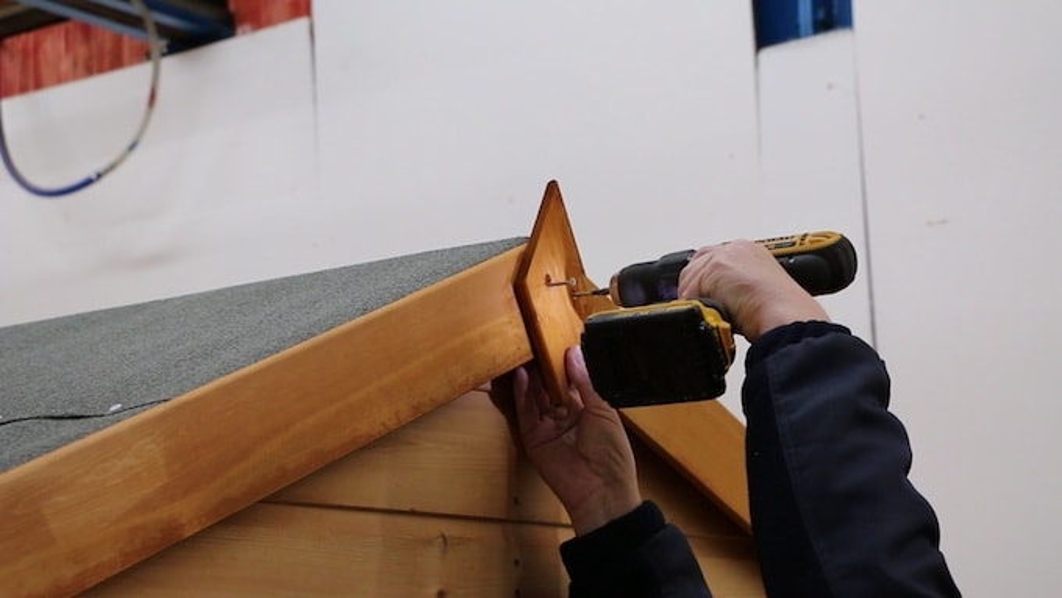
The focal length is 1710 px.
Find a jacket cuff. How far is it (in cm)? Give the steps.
Pixel: (611, 542)
Endpoints: (566, 567), (661, 512)
Span in the image = sqrt((661 - 566)**2 + (567 - 512)**2) = 110 px
True span ~ 8.5 cm
Depth = focal length * true span / span in the image = 1710 * 8.5 / 110 = 132.1 cm
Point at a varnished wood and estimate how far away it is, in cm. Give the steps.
Pixel: (552, 291)
Endpoints: (550, 181), (555, 403)
Span in the image = sqrt((555 - 550)**2 + (403 - 181)**2) = 222 px
True span ~ 17.1 cm
Depth = focal length * true span / span in the image = 1710 * 17.1 / 222 = 131.7 cm
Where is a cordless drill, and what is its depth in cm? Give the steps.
Pixel: (687, 328)
Endpoints: (591, 372), (850, 244)
Span in the image = sqrt((850 - 591)**2 + (372 - 244)**2) = 289 px
True span ~ 20.4 cm
Depth = focal length * true span / span in the image = 1710 * 20.4 / 289 = 120.7 cm
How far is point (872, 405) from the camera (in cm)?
115.7
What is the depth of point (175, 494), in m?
1.022
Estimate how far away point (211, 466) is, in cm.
104.3
